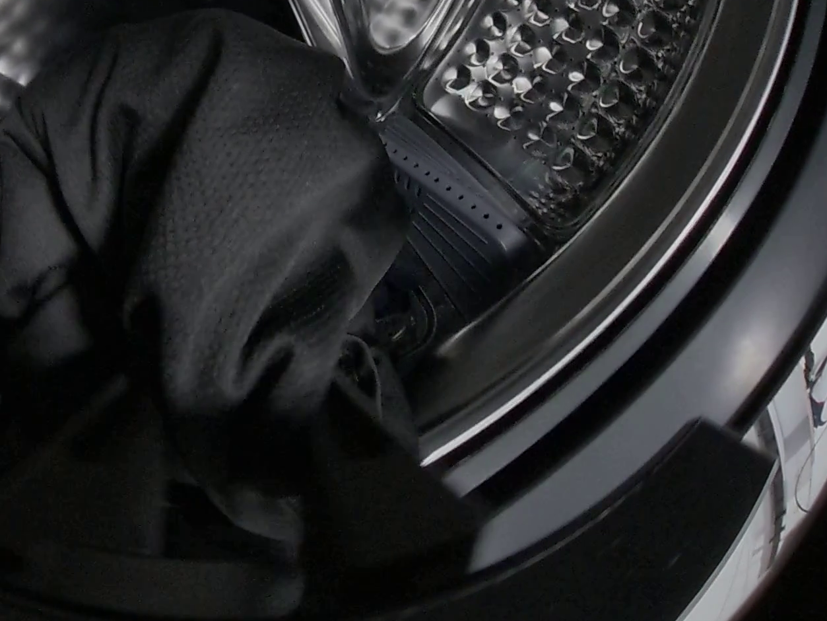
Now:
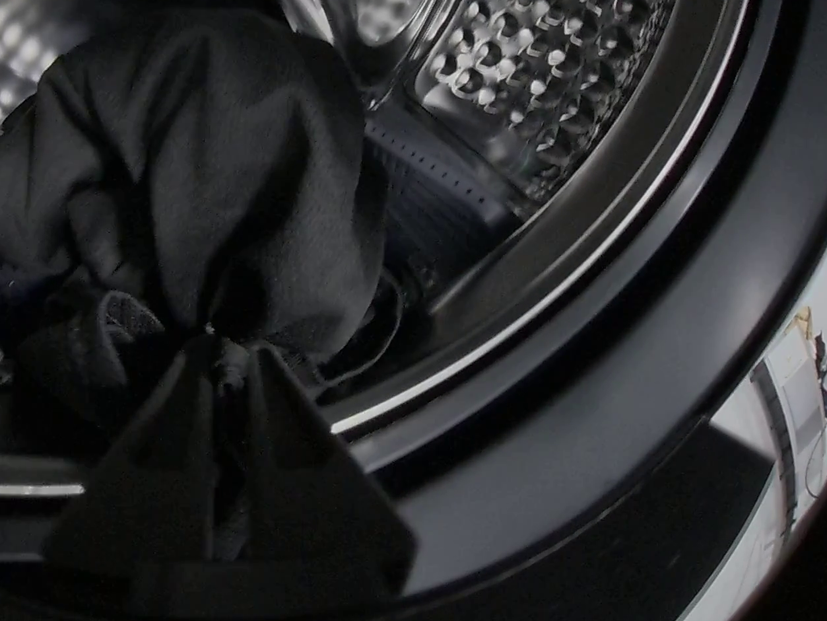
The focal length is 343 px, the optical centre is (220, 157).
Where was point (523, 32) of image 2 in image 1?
[541, 49]
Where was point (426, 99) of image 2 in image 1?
[436, 110]
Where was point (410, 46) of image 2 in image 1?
[421, 55]
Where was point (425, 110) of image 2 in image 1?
[436, 123]
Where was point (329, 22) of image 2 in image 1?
[340, 27]
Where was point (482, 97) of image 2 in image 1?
[496, 113]
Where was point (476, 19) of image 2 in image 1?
[491, 31]
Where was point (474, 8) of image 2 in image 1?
[489, 19]
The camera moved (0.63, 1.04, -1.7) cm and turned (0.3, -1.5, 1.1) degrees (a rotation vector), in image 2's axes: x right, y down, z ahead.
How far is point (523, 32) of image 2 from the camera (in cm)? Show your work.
In image 1: (541, 49)
Lens distortion: too large to triangulate
Depth ~ 18.7 cm
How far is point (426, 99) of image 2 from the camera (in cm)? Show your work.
In image 1: (436, 110)
Lens distortion: too large to triangulate
Depth ~ 28.0 cm
